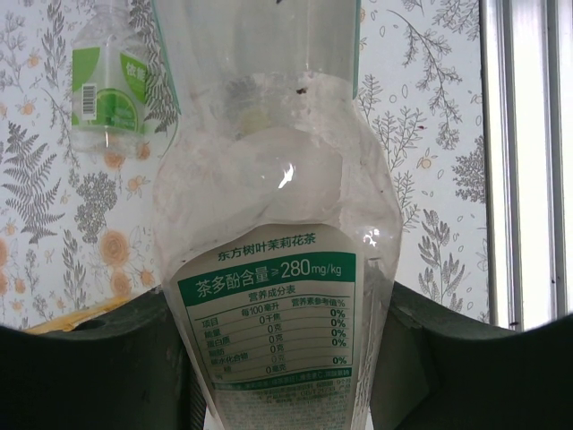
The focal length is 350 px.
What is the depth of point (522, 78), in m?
0.272
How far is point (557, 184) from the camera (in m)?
0.268
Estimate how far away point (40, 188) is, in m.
0.430
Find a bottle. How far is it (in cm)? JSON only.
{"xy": [110, 53], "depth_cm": 32.8}
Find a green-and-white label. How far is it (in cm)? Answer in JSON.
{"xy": [273, 297], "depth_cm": 8.0}
